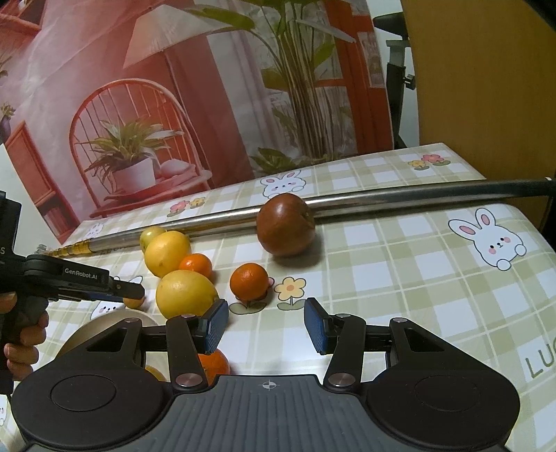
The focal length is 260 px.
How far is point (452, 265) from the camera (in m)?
0.20
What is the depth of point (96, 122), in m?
0.55
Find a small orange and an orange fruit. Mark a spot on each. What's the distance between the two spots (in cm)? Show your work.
Small orange: at (197, 263), depth ≈ 27.2 cm
Orange fruit: at (250, 278), depth ≈ 23.4 cm
Offset across the image ≈ 6.0 cm
Depth offset = 27.2 − 23.4 = 3.8 cm
Straight-line distance = √(offset across the image² + depth offset²) = √(6.0² + 3.8²) = 7.1 cm
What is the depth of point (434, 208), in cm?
26.7
